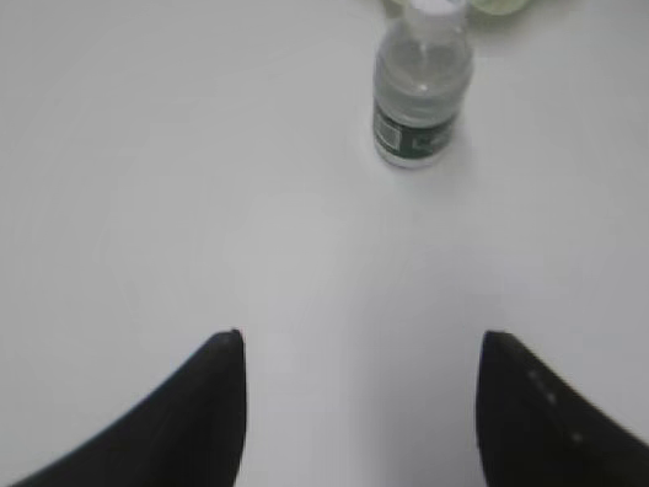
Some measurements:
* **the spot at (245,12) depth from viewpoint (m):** 0.487
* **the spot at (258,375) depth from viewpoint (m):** 0.413
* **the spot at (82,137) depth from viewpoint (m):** 0.470
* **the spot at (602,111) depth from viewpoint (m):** 0.438
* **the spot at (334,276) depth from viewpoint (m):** 0.425
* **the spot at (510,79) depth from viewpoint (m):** 0.451
